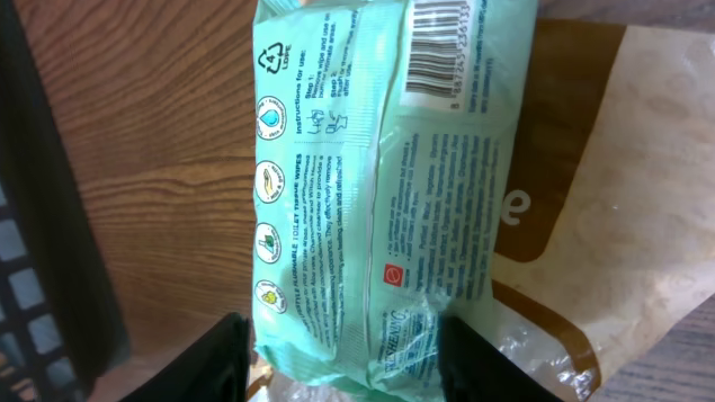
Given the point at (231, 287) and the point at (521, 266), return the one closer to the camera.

the point at (521, 266)

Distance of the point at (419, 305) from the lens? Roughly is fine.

9 cm

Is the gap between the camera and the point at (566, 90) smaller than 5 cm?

nope

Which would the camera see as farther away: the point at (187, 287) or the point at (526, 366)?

the point at (187, 287)

